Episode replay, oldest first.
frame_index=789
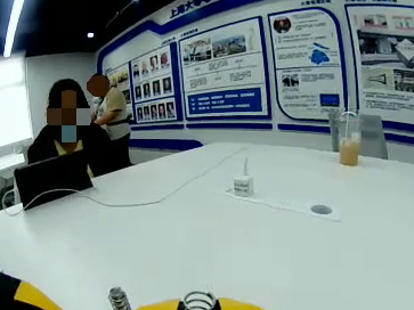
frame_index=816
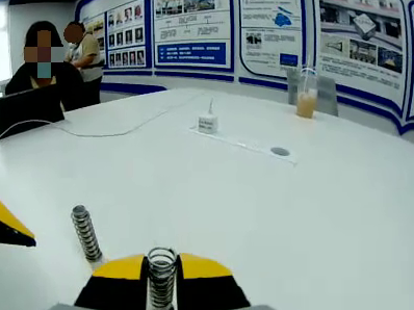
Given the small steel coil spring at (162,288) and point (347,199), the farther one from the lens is point (347,199).
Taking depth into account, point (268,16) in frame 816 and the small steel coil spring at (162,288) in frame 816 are 7 feet apart.
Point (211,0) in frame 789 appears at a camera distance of 8 feet.
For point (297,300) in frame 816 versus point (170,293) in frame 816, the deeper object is point (297,300) in frame 816.
